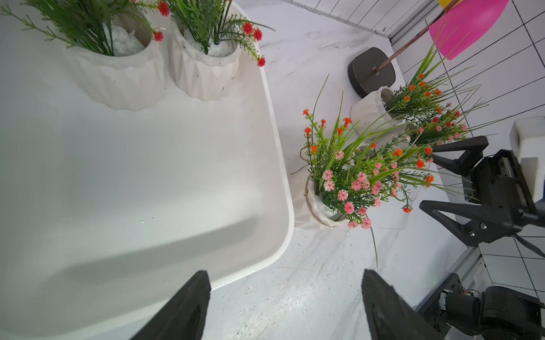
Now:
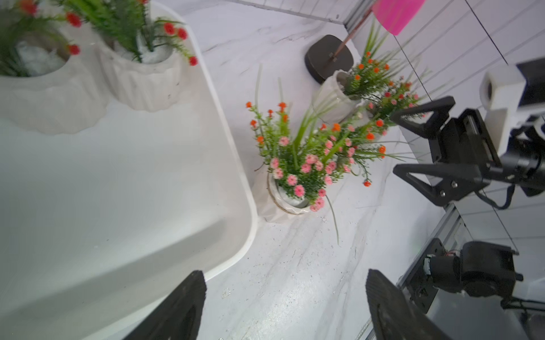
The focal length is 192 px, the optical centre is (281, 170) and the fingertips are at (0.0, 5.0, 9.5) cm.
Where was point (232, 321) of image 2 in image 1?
[252, 317]
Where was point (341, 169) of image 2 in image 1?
[386, 191]
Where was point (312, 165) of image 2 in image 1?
[362, 183]
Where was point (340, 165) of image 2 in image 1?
[385, 187]
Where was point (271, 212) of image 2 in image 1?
[304, 218]
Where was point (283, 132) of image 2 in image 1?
[339, 146]
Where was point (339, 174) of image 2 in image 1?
[385, 196]
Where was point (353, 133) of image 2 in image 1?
[402, 158]
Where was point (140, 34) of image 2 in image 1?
[213, 28]
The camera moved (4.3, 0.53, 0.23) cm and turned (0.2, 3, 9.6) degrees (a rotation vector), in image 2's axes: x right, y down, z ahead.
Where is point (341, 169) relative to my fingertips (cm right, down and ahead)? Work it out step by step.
Same point in image 1: (386, 191)
Lens distortion: small
Without the rotation = (386, 191) rotated by (-0.2, -3, -9.6) degrees = (375, 175)
Shift in x = 375 − 341 = 34 px
Pixels from centre = 375 − 281 = 94 px
Depth = (focal length × move right − pixels from centre × move ahead) ÷ shift = (192 × 4.3 − 94 × 0.23) ÷ 34 = (825.6 − 21.62) ÷ 34 = 803.98 ÷ 34 = 23.6 cm
Right of the camera = (x − centre x) × depth ÷ focal length = (341 − 281) × 23.6 ÷ 192 = 7.4 cm
Down from the camera = (y − centre y) × depth ÷ focal length = (169 − 170) × 23.6 ÷ 192 = -0.1 cm
From the fingertips = (right, down, depth) − fingertips = (7.4, -0.1, 23.6) − (0.0, 5.0, 9.5) = (7.4, -5.1, 14.1) cm
Between the fingers? no
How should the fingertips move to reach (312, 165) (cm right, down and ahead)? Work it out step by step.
Same point in image 1: (362, 183)
Lens distortion: small
Without the rotation = (362, 183) rotated by (-0.2, -3, -9.6) degrees = (352, 171)
Shift in x = 352 − 312 = 40 px
Pixels from centre = 352 − 281 = 71 px
Depth = (focal length × move right − pixels from centre × move ahead) ÷ shift = (192 × 4.3 − 71 × 0.23) ÷ 40 = (825.6 − 16.33) ÷ 40 = 809.27 ÷ 40 = 20.2 cm
Right of the camera = (x − centre x) × depth ÷ focal length = (312 − 281) × 20.2 ÷ 192 = 3.3 cm
Down from the camera = (y − centre y) × depth ÷ focal length = (165 − 170) × 20.2 ÷ 192 = -0.5 cm
From the fingertips = (right, down, depth) − fingertips = (3.3, -0.5, 20.2) − (0.0, 5.0, 9.5) = (3.3, -5.5, 10.7) cm
Between the fingers? no
